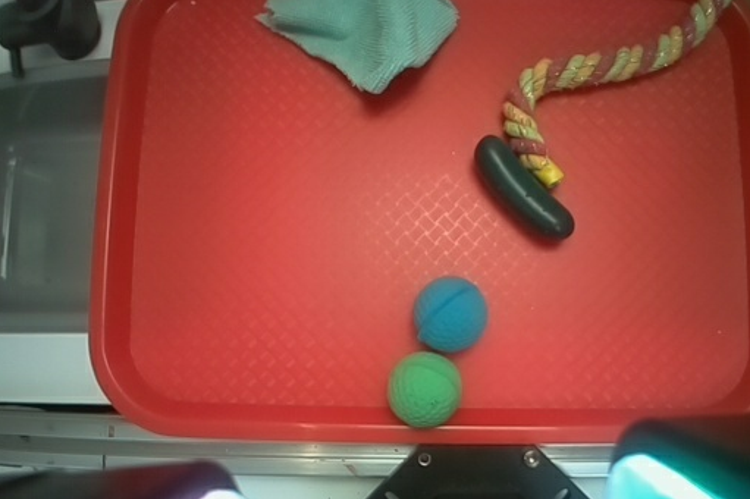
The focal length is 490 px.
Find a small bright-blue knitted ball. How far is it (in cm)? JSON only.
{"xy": [451, 316], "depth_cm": 25.0}
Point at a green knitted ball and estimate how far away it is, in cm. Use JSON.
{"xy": [426, 388], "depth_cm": 24.5}
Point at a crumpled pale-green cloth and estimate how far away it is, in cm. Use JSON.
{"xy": [366, 19], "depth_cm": 27.5}
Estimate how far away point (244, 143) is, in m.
0.29
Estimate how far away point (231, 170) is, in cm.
28.6
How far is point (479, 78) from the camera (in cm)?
29.2
